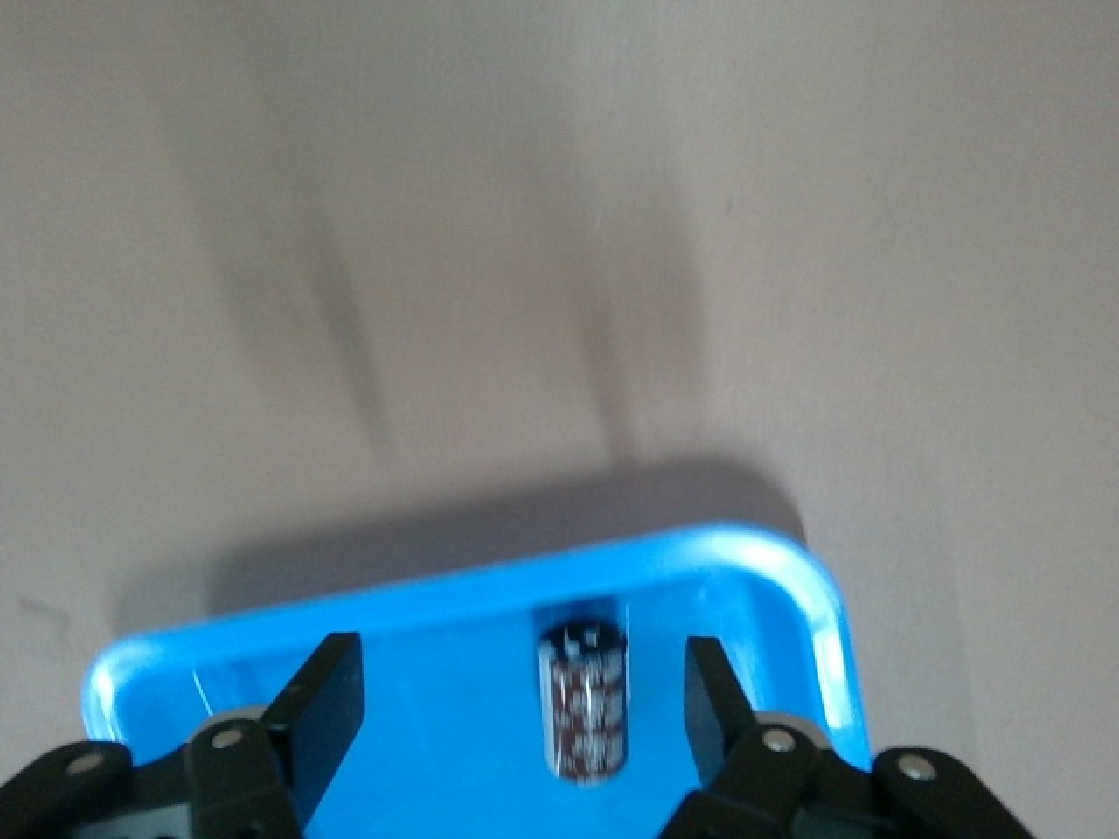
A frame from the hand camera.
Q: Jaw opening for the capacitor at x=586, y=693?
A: about 2.8 cm
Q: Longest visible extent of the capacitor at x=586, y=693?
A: about 5.3 cm
